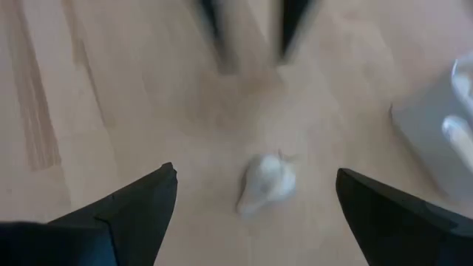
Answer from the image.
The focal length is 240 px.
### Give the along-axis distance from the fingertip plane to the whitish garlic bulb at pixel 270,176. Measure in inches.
3.2 inches

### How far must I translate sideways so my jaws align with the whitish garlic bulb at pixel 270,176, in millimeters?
Right: 16 millimeters

